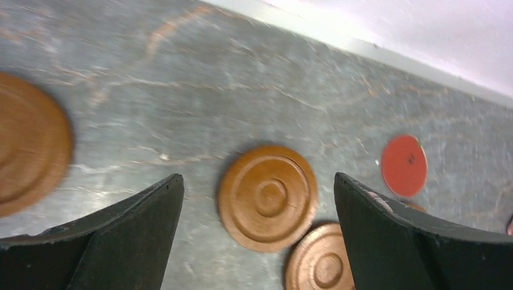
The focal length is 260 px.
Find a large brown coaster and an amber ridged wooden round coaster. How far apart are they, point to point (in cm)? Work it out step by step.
Large brown coaster: pixel (317, 267), depth ≈ 29.4 cm
Amber ridged wooden round coaster: pixel (268, 190), depth ≈ 27.1 cm
Offset in the image plane ≈ 10.7 cm
Depth offset = 29.4 − 27.1 = 2.3 cm
Straight-line distance = √(offset in the image plane² + depth offset²) = √(10.7² + 2.3²) = 10.9 cm
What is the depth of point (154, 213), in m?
0.11
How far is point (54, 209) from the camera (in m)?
0.21
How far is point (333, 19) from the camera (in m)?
0.30
